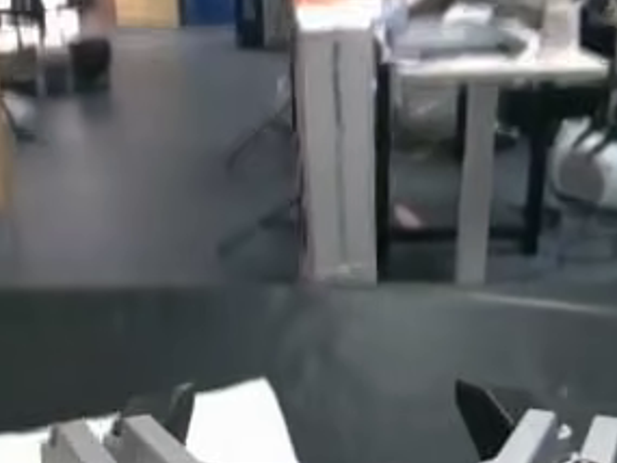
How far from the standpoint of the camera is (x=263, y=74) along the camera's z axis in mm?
5222

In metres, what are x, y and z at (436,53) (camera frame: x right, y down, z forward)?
(0.234, -0.328, 1.314)

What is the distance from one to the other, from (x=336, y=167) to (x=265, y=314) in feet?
2.468

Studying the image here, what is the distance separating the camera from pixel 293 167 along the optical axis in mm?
3277

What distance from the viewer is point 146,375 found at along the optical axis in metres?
0.419

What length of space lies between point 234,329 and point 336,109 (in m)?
0.764

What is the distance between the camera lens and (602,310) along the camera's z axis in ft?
1.569

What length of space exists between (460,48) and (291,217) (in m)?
1.402

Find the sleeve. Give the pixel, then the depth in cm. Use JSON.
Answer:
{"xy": [237, 427], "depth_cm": 37.5}

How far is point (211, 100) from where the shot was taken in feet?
14.991

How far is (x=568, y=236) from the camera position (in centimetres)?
249.2

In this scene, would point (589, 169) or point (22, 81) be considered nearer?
point (589, 169)

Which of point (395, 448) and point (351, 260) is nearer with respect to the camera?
point (395, 448)

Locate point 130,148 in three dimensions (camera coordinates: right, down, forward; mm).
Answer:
(-922, -431, 3670)

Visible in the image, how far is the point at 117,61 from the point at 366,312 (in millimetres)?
5907

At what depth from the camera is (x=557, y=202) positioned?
9.077ft

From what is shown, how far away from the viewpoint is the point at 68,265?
94.94 inches

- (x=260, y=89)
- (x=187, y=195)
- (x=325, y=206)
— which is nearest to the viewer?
(x=325, y=206)
